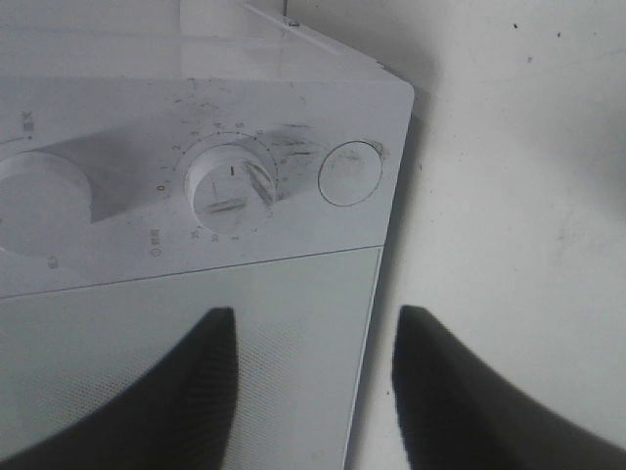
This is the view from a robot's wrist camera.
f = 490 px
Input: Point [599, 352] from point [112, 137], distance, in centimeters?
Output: about 20 cm
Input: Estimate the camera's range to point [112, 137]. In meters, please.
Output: about 0.20 m
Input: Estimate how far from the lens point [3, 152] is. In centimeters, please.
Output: about 18 cm
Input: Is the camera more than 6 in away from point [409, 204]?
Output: yes
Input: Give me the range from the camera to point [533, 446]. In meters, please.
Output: about 0.06 m
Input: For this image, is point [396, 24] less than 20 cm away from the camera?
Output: no
